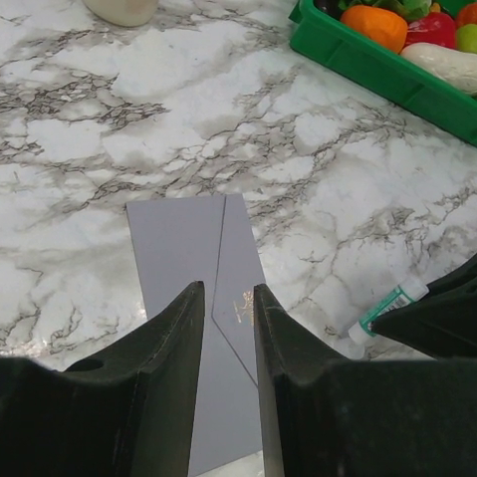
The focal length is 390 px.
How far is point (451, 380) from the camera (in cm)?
3.2
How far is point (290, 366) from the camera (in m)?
0.073
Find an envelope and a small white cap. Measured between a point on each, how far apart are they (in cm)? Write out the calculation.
Envelope: at (189, 239), depth ≈ 34.1 cm
Small white cap: at (357, 334), depth ≈ 34.5 cm
Difference across the image ≈ 17.0 cm
Depth difference = 34.5 - 34.1 = 0.4 cm
Distance = √(difference across the image² + depth difference²) = √(17.0² + 0.4²) = 17.0 cm
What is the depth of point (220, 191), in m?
0.372
